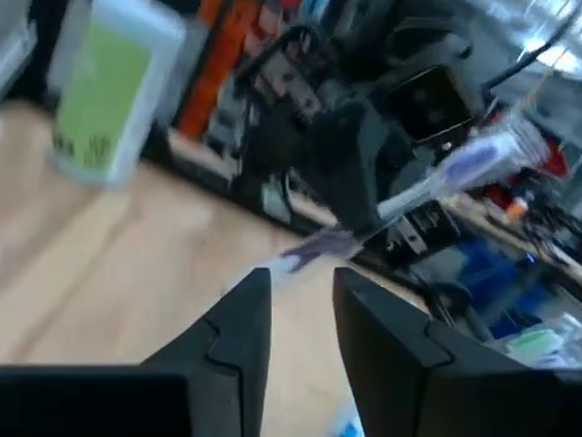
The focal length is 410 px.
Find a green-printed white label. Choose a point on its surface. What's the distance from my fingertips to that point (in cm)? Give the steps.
Where the fingertips would meet: at (301, 282), depth ≈ 10.9 cm
Green-printed white label: at (112, 63), depth ≈ 42.5 cm
Ahead = object depth − fingertip depth = 42.5 − 10.9 = 31.6 cm
Right of the fingertips ≈ -16.9 cm
Down from the fingertips ≈ -17.7 cm
Total distance = √(ahead² + right² + down²) = √(31.6² + (-16.9)² + (-17.7)²) = 40.0 cm
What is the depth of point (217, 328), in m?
0.070
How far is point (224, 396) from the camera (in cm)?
4.6
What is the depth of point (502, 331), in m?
2.785
